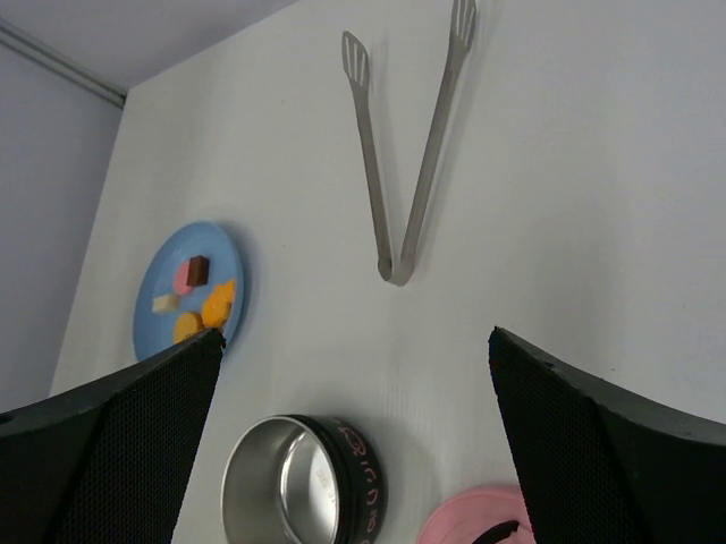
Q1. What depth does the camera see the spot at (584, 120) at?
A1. 0.323 m

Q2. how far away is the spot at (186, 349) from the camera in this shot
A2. 0.120 m

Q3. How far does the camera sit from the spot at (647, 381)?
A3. 0.262 m

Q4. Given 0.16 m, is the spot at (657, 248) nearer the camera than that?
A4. nope

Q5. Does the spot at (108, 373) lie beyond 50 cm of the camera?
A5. yep

